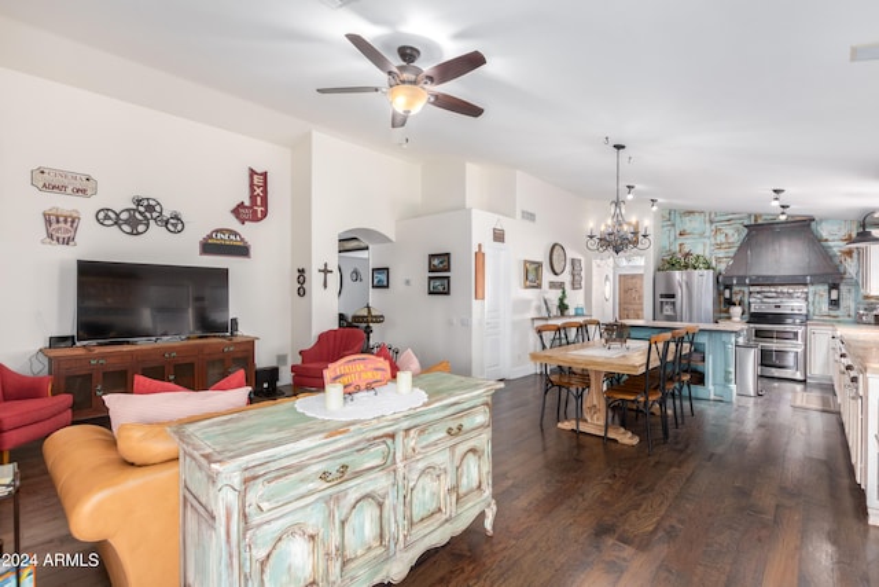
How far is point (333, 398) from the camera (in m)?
1.896
